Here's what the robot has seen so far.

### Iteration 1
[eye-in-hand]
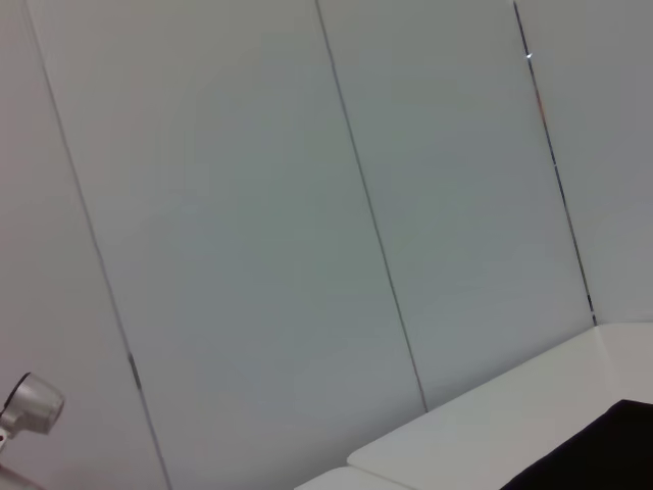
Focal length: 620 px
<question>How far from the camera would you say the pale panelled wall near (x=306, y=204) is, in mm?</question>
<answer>907</answer>
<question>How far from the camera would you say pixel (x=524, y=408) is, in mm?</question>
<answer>849</answer>
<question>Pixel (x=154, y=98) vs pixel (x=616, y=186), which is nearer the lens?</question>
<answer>pixel (x=154, y=98)</answer>

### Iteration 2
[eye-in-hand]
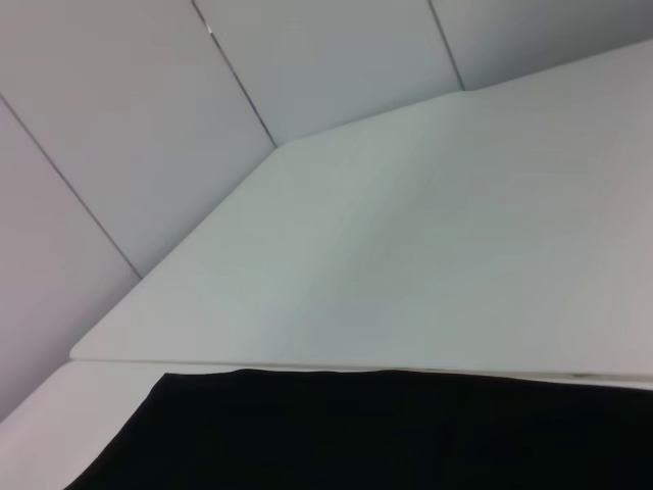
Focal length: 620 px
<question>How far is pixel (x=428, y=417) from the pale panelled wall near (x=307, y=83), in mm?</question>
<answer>805</answer>
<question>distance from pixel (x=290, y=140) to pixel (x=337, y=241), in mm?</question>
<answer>514</answer>

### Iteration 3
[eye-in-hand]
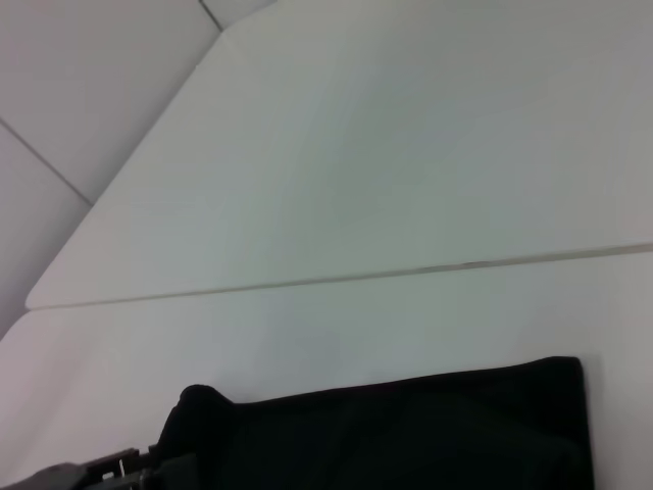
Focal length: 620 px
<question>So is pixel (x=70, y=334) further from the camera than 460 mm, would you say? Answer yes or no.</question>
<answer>Yes.</answer>
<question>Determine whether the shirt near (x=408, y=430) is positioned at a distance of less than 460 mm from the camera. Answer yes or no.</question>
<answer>Yes.</answer>
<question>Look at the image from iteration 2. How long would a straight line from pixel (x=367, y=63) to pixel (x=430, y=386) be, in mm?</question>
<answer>716</answer>
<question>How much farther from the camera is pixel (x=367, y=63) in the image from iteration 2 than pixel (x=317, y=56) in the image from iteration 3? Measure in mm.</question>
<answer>285</answer>
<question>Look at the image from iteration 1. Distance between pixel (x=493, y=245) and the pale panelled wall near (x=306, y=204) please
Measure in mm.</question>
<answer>350</answer>
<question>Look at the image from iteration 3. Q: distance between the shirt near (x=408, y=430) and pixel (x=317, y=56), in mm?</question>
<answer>553</answer>
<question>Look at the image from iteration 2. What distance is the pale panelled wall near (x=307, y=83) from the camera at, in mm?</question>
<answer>1120</answer>
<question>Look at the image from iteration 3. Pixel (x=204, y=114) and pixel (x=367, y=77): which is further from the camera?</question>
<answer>pixel (x=204, y=114)</answer>
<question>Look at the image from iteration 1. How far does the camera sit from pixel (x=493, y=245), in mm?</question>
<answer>1055</answer>
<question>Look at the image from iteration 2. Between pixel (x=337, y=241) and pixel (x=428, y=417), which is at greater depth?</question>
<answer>pixel (x=337, y=241)</answer>
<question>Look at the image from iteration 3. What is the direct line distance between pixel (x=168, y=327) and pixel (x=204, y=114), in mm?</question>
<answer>406</answer>
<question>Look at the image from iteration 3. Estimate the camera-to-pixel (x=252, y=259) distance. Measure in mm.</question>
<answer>533</answer>
